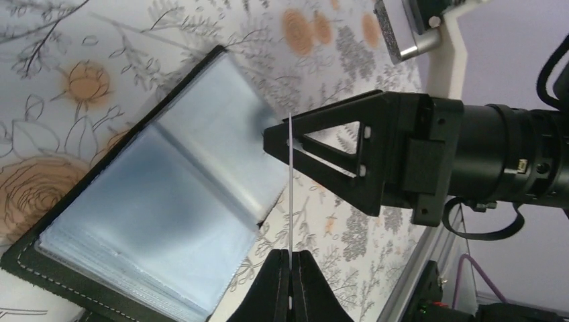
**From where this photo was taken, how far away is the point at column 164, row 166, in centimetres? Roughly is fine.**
15cm

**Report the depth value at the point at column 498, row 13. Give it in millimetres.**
443mm

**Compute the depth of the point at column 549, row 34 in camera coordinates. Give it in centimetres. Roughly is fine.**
42cm

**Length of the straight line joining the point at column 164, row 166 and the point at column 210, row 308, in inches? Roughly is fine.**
3in

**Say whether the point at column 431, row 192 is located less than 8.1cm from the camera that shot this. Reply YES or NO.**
NO

